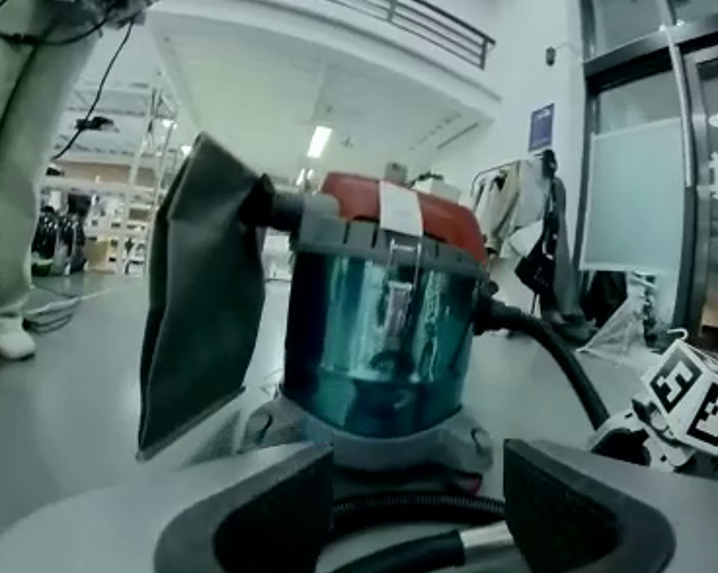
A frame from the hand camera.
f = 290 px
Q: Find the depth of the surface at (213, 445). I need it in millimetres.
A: 440 millimetres
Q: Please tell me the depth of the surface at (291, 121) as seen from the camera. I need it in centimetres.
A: 446.1 centimetres
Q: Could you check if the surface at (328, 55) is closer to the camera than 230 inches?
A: Yes
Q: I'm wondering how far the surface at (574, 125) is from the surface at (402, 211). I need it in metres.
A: 2.884 metres
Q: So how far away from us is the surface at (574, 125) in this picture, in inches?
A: 80.8 inches
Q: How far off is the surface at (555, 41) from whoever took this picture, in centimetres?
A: 212.5 centimetres
